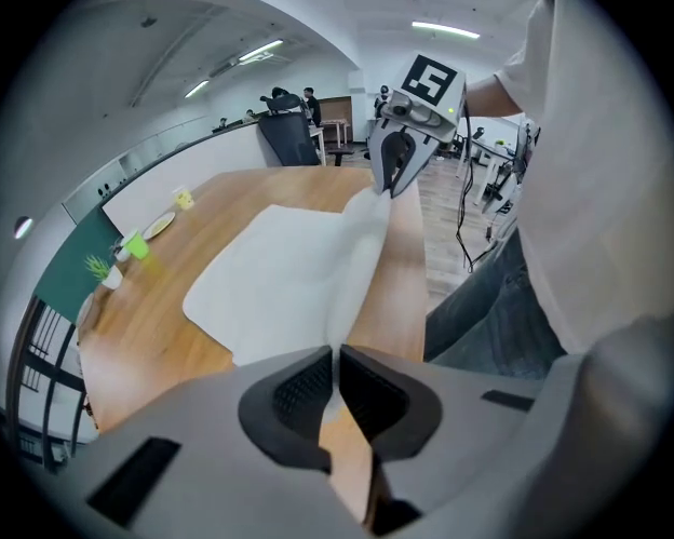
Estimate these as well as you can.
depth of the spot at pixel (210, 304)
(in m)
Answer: 0.217 m
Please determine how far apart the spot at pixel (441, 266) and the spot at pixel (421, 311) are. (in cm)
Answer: 120.9 cm
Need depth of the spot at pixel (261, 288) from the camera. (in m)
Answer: 0.232 m
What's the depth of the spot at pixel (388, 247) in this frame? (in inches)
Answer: 10.8 in
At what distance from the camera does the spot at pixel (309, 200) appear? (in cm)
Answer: 39.6 cm
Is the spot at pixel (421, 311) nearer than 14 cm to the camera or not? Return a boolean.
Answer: false
